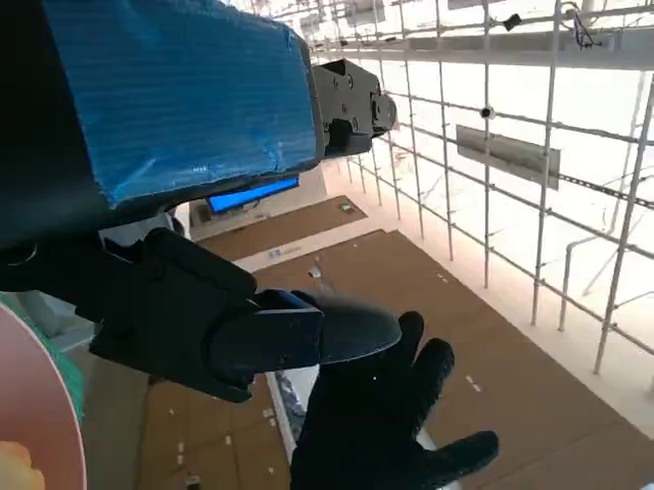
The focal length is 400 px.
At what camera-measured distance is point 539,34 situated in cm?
241.6

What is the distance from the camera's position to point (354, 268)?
11.382 feet

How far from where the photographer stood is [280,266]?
144.63 inches

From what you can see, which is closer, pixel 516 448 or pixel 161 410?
pixel 516 448

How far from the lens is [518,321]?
2.884 m

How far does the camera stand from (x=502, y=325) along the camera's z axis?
8.707ft

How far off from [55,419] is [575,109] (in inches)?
116.58

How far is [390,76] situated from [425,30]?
3.234ft

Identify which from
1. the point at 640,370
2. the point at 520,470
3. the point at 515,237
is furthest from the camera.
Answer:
the point at 515,237

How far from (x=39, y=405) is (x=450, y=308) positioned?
111.06 inches

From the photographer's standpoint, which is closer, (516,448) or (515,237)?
(516,448)

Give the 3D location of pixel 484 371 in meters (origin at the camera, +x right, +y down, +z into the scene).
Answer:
(0.933, 0.725, 2.338)

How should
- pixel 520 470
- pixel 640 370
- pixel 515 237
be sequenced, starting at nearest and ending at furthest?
pixel 520 470 → pixel 640 370 → pixel 515 237

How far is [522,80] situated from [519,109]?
0.651ft

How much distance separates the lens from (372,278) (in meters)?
3.324

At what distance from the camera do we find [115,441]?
2080mm

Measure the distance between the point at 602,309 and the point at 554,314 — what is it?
298 mm

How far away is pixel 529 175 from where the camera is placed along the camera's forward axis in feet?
9.678

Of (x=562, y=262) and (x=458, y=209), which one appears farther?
(x=458, y=209)

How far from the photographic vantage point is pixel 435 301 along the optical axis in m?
2.952

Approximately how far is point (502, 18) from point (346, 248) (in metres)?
2.164

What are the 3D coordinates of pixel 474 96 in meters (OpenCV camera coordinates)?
(1.216, -1.235, 3.253)

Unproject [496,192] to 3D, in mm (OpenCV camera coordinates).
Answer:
(1433, -464, 3358)
